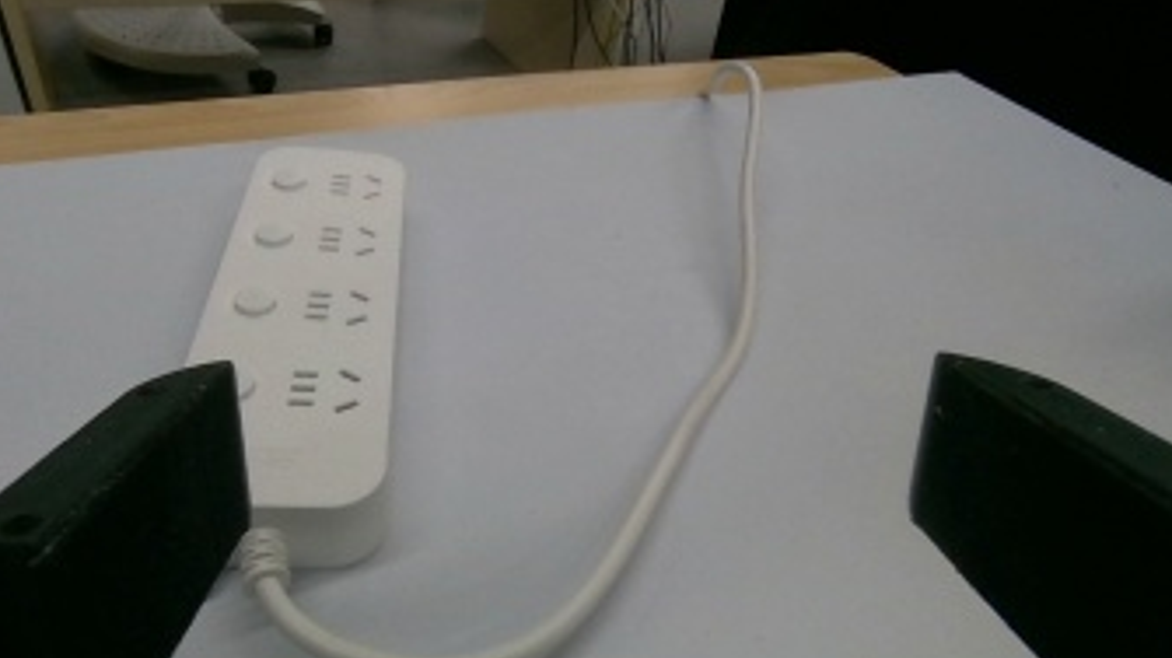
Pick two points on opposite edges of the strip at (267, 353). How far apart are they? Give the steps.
True span ≈ 6.8 cm
Edges: (190, 349), (393, 361)
Span in the image = √((393 − 190)² + (361 − 349)²) = 203 px
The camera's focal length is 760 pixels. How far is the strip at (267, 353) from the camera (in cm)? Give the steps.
Depth = focal length × true span ÷ span in the image = 760 × 6.8 ÷ 203 = 25.5 cm
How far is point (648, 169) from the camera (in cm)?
45.1
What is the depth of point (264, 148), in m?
0.411
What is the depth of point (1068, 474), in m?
0.074
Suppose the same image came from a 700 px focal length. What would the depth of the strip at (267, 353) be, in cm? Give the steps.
Depth = focal length × true span ÷ span in the image = 700 × 6.8 ÷ 203 = 23.4 cm
